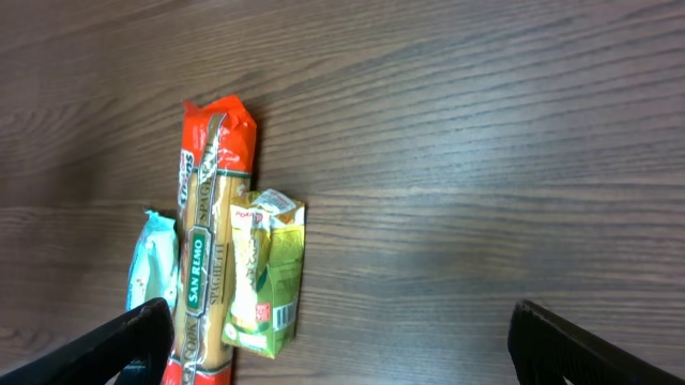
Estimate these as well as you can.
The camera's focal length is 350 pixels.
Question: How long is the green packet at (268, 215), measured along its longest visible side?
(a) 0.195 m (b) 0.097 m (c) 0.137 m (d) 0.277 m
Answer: (c) 0.137 m

